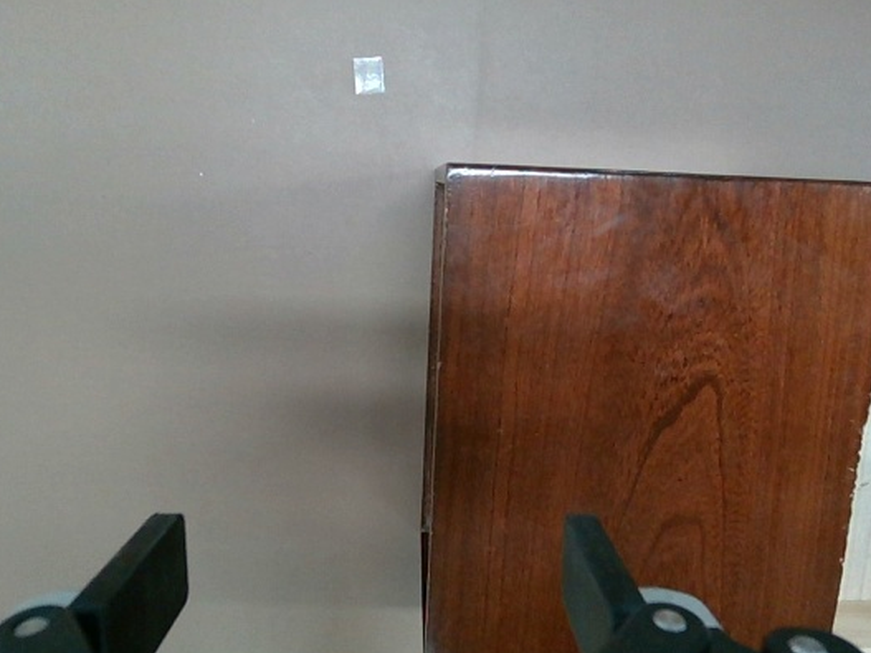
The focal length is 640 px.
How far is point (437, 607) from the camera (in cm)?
38.9
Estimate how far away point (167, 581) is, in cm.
14.2
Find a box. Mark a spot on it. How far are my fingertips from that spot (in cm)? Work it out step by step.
Where the fingertips would meet: at (376, 537), depth ≈ 16.4 cm
Box: at (658, 420), depth ≈ 37.1 cm
Ahead = object depth - fingertip depth = 37.1 - 16.4 = 20.7 cm
Right of the fingertips ≈ 15.1 cm
Down from the fingertips ≈ 1.1 cm
Straight-line distance = √(ahead² + right² + down²) = √(20.7² + 15.1² + 1.1²) = 25.6 cm
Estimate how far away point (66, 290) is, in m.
0.56
